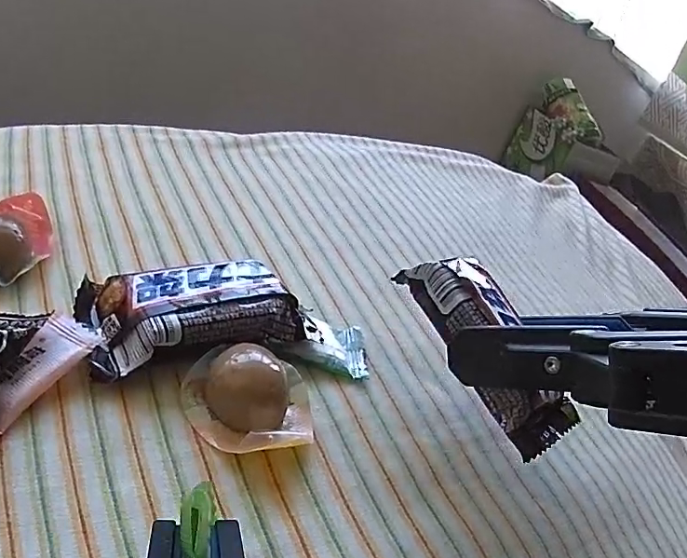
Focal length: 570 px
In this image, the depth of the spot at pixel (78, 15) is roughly 52 centimetres.
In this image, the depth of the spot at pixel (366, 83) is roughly 77 centimetres.
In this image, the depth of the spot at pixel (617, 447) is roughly 23 centimetres.
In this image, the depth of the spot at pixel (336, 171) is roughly 33 centimetres.
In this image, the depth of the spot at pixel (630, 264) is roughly 42 centimetres.
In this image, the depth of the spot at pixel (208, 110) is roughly 67 centimetres.
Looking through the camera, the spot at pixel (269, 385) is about 16 centimetres away.
